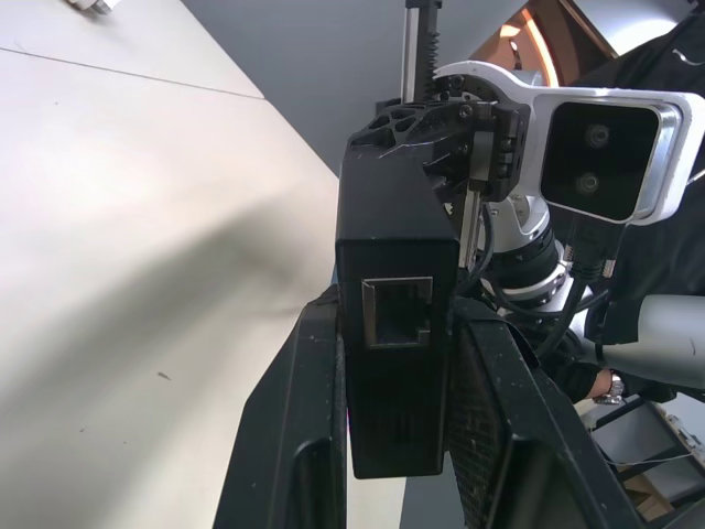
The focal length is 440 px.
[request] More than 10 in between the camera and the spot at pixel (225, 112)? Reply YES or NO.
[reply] YES
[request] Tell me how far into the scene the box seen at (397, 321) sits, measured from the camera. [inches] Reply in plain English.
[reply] The z-distance from the camera to the box seen at (397, 321) is 3.0 in.
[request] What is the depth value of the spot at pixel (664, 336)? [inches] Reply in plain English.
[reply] From the viewpoint of this photo, the spot at pixel (664, 336) is 12.1 in away.
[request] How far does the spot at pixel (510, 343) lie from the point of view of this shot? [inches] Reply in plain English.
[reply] The camera sees the spot at pixel (510, 343) at a depth of 2.9 in.
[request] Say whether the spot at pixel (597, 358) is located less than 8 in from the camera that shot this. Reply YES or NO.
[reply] NO
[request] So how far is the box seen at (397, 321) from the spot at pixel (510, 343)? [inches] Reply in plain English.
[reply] The distance of the box seen at (397, 321) from the spot at pixel (510, 343) is about 0.8 in.
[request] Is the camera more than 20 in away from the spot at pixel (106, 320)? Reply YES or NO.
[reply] NO
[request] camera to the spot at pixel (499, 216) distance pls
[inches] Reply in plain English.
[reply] By my estimate, the spot at pixel (499, 216) is 10.6 in from the camera.
